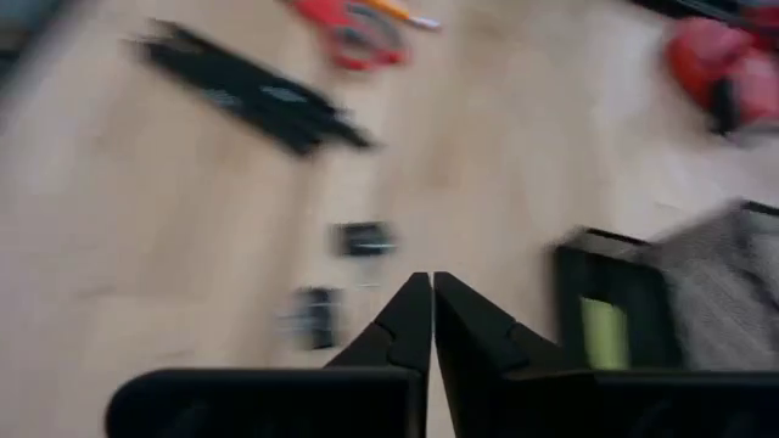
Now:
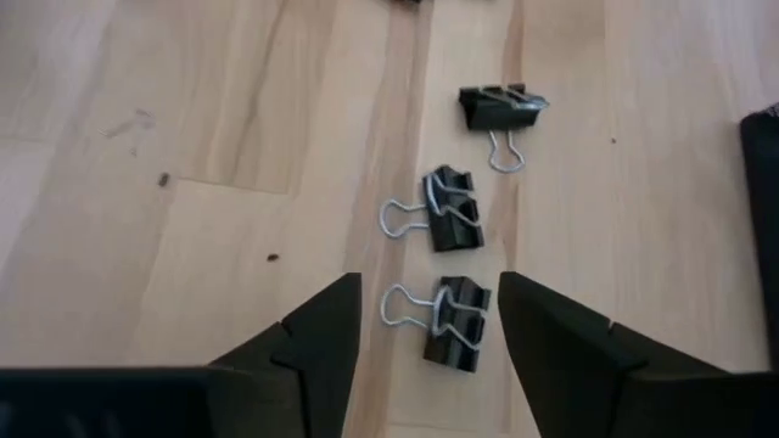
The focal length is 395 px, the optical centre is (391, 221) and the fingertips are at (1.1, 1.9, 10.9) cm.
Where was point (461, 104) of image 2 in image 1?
[338, 237]
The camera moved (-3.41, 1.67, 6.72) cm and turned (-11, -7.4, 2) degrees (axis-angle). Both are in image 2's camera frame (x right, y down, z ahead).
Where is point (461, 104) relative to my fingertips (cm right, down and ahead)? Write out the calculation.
In image 1: (338, 237)
Lens distortion: small
Corrected for the turn = (338, 237) rotated by (11, 7.4, -2) degrees = (388, 162)
Disparity in x = 388 - 461 = -73 px
Pixels from centre = 388 - 391 = -3 px
Depth = (focal length * move right - pixels from centre * move ahead) / disparity = (395 * (-3.41) - (-3) * 6.72) / (-73) = (-1346.95 - (-20.16)) / (-73) = -1326.79 / (-73) = 18.2 cm
Right of the camera = (x - centre x) * depth / focal length = (461 - 391) * 18.2 / 395 = 3.2 cm
Down from the camera = (y - centre y) * depth / focal length = (104 - 221) * 18.2 / 395 = -5.4 cm
From the fingertips = (right, down, depth) - fingertips = (3.2, -5.4, 18.2) - (1.1, 1.9, 10.9) = (2.1, -7.3, 7.3) cm
Between the fingers? no
